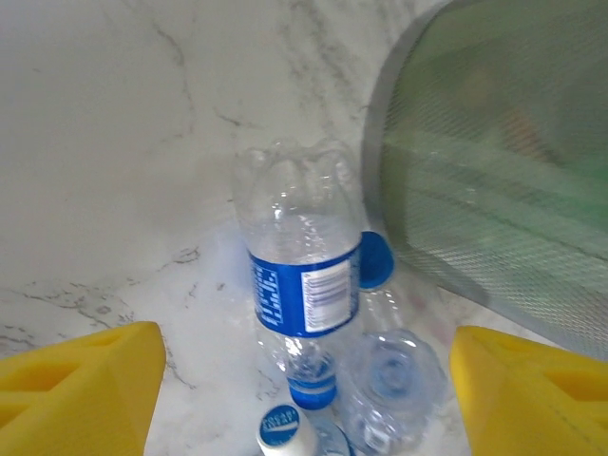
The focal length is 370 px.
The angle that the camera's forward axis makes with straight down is 40 degrees.
